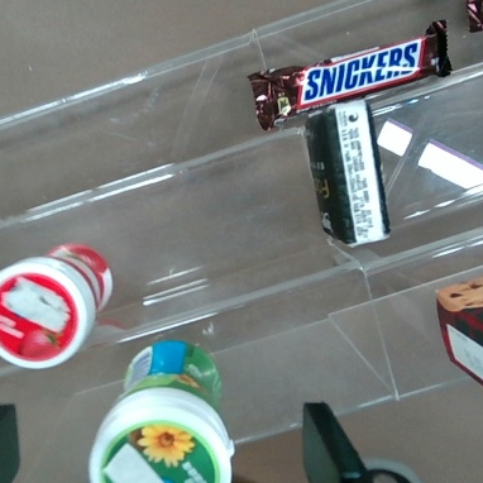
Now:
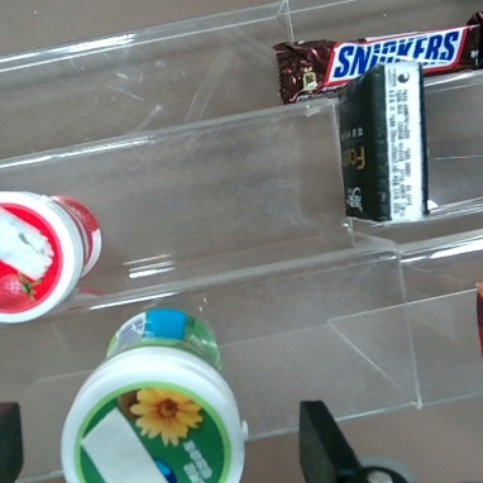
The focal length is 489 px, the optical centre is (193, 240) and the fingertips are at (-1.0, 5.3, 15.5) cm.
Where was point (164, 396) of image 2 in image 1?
[162, 431]
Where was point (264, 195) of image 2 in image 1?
[250, 221]
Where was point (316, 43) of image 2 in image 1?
[286, 70]
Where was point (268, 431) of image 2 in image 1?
[269, 432]
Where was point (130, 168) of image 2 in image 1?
[129, 211]
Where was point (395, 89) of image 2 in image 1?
[346, 128]
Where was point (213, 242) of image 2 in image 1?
[209, 267]
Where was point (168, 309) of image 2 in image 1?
[172, 340]
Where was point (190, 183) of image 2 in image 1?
[183, 219]
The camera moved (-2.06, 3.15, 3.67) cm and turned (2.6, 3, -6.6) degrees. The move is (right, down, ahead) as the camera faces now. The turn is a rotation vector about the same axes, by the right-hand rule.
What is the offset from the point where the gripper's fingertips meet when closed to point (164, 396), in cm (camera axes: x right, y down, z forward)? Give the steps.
In image 1: (162, 431)
Lens distortion: small
With the camera's turn undone = (162, 431) rotated by (-2.6, -3, 6.6) degrees = (112, 452)
Disparity in y = 452 − 396 = 56 px
Pixels from centre = 452 − 240 = 212 px
Depth = (focal length × move down − pixels from centre × move ahead) / disparity = (489 × 3.15 − 212 × 3.67) / 56 = (1540.35 − 778.04) / 56 = 762.31 / 56 = 13.6 cm
Right of the camera = (x − centre x) × depth / focal length = (164 − 193) × 13.6 / 489 = -0.8 cm
Down from the camera = (y − centre y) × depth / focal length = (396 − 240) × 13.6 / 489 = 4.3 cm
Offset = (right, down, depth) − fingertips = (-0.8, 4.3, 13.6) − (-1.0, 5.3, 15.5) = (0.2, -1.0, -1.9) cm
Would the fingertips close on that exact spot? maybe
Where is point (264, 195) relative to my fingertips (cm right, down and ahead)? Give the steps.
In image 1: (250, 221)
Lens distortion: small
With the camera's turn undone = (250, 221) rotated by (-2.6, -3, 6.6) degrees = (225, 248)
Disparity in y = 248 − 195 = 53 px
Pixels from centre = 248 − 240 = 8 px
Depth = (focal length × move down − pixels from centre × move ahead) / disparity = (489 × 3.15 − 8 × 3.67) / 53 = (1540.35 − 29.36) / 53 = 1510.99 / 53 = 28.5 cm
Right of the camera = (x − centre x) × depth / focal length = (264 − 193) × 28.5 / 489 = 4.1 cm
Down from the camera = (y − centre y) × depth / focal length = (195 − 240) × 28.5 / 489 = -2.6 cm
Offset = (right, down, depth) − fingertips = (4.1, -2.6, 28.5) − (-1.0, 5.3, 15.5) = (5.1, -7.9, 13.0) cm
Would the fingertips close on that exact spot? no
